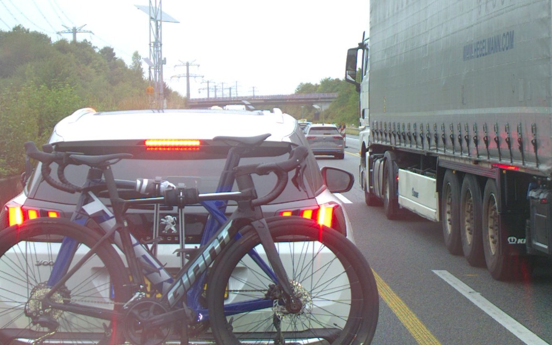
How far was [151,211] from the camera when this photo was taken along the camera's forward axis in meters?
5.76

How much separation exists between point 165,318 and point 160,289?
62 centimetres

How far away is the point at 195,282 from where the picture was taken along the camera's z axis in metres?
5.46

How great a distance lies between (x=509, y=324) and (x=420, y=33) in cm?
883

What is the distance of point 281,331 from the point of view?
6.14 m

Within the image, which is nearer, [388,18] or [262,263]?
[262,263]

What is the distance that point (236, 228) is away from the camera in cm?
586

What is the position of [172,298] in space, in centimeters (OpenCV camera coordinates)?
(-42, 51, 574)

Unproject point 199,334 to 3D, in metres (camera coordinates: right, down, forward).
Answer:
(-0.31, 0.65, 5.72)

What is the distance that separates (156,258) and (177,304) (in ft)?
0.72

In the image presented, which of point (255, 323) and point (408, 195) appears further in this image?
point (408, 195)

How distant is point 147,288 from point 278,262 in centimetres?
74

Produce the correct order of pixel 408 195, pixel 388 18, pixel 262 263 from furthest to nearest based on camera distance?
pixel 388 18 > pixel 408 195 > pixel 262 263

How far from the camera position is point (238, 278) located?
18.3ft

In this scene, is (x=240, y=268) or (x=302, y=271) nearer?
(x=240, y=268)

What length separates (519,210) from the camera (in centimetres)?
1267

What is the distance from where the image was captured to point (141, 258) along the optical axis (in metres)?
5.71

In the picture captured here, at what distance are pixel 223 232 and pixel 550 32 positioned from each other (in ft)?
17.9

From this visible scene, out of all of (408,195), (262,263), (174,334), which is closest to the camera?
(174,334)

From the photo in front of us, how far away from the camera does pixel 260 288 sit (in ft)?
20.3

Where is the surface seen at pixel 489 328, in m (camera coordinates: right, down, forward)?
(1.58, 1.15, 10.50)

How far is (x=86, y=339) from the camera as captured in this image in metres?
6.14

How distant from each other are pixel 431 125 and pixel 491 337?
779 cm
